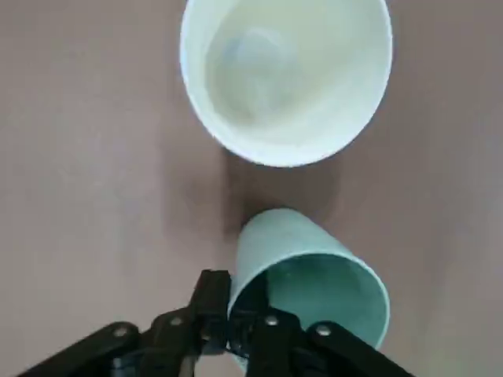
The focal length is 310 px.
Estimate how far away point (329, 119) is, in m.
0.138
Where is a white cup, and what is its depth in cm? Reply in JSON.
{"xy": [285, 76], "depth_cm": 18.3}
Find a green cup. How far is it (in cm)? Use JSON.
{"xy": [318, 282], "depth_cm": 19.1}
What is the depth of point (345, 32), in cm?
13.0
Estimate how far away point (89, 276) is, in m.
0.207
